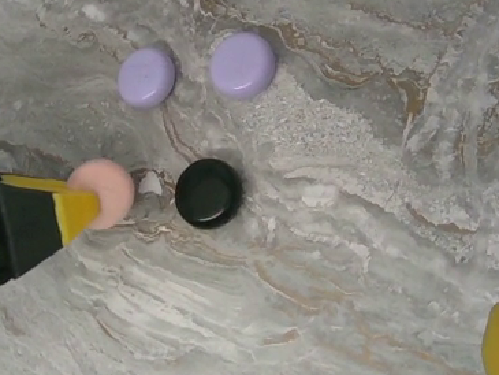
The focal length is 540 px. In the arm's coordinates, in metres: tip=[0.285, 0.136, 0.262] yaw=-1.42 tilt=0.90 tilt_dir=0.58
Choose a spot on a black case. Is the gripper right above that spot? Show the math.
Black case: pixel (211, 192)
Going straight down, the gripper lands at: (427, 326)
Gap right in the picture ≈ -0.123 m
Gap up in the picture ≈ 0.088 m
Picture right, in the arm's axes = (cos(yaw), sin(yaw)) = (cos(-1.42), sin(-1.42)) = (0.150, -0.989)
Picture up, in the arm's axes = (-sin(yaw), cos(yaw)) = (0.989, 0.150)
Move = gap right × picture right + gap up × picture up = -0.123 × (0.150, -0.989) + 0.088 × (0.989, 0.150) = (0.069, 0.135) m
New position = tip + move = (0.285, 0.136) + (0.069, 0.135) = (0.354, 0.271) m
Length of the move = √(0.069² + 0.135²) = 0.152 m
Lined up (within 0.02 m)? 0.152 ≥ 0.02, so no
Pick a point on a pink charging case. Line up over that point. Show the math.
Pink charging case: pixel (103, 192)
Going straight down, the gripper lands at: (427, 326)
Gap right in the picture ≈ -0.196 m
Gap up in the picture ≈ 0.093 m
Picture right, in the arm's axes = (cos(yaw), sin(yaw)) = (cos(-1.42), sin(-1.42)) = (0.150, -0.989)
Picture up, in the arm's axes = (-sin(yaw), cos(yaw)) = (0.989, 0.150)
Move = gap right × picture right + gap up × picture up = -0.196 × (0.150, -0.989) + 0.093 × (0.989, 0.150) = (0.063, 0.208) m
New position = tip + move = (0.285, 0.136) + (0.063, 0.208) = (0.348, 0.344) m
Length of the move = √(0.063² + 0.208²) = 0.217 m
Already lined up (within 0.02 m)? 0.217 ≥ 0.02, so no
